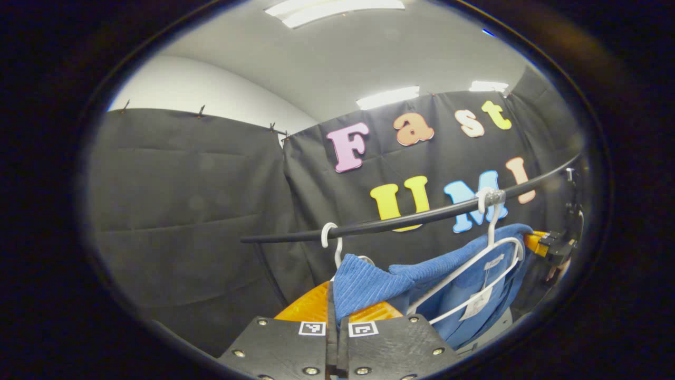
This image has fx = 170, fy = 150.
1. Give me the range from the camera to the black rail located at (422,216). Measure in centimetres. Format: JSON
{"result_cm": 22.5}
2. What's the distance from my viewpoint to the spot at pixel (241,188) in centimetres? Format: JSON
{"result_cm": 90.7}
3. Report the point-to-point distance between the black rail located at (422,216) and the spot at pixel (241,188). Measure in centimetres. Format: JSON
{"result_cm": 98.1}
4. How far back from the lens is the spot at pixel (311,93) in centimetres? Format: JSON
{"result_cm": 225.4}
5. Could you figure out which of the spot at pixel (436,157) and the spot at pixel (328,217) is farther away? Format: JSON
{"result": "spot at pixel (328,217)"}
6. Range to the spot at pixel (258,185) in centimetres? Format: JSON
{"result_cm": 102.3}
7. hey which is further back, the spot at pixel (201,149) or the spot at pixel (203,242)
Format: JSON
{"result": "spot at pixel (201,149)"}
